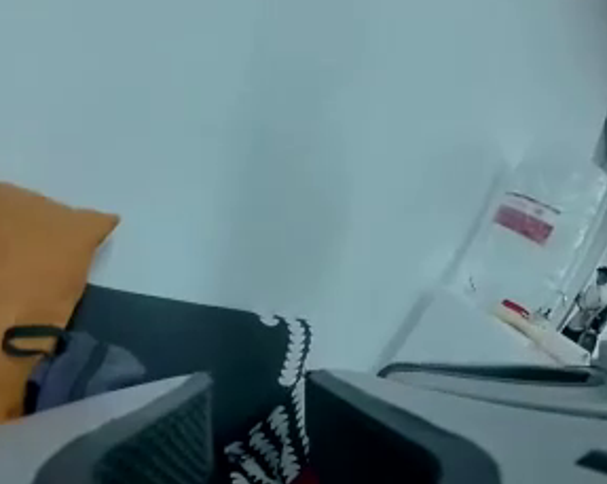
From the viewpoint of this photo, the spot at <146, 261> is 47.8 centimetres away.
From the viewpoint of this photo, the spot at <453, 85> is 68.9 centimetres away.
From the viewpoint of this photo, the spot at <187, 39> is 37.2 centimetres away.
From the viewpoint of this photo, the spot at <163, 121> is 40.5 centimetres away.
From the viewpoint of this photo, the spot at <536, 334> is 77.0 centimetres away.
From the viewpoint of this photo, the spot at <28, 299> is 24.6 centimetres away.
